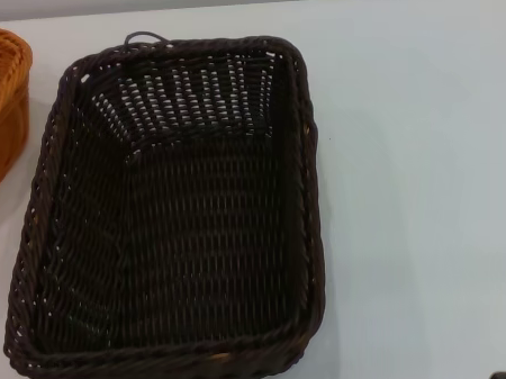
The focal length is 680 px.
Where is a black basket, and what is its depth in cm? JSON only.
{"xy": [169, 217], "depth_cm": 59.3}
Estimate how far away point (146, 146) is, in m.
0.643
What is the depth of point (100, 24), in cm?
78.2
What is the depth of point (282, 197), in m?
0.600
